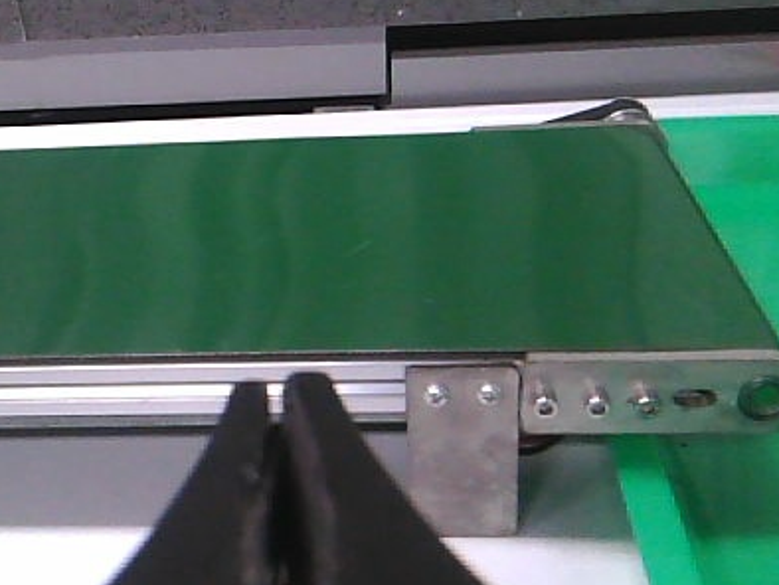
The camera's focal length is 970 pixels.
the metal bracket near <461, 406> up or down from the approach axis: Down
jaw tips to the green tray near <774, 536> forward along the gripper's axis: 15.0 centimeters
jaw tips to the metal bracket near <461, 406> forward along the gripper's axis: 15.3 centimeters
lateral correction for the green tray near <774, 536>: Right
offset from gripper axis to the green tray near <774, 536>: 15.1 centimeters to the right / 13.7 centimeters down
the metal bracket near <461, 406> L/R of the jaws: Right
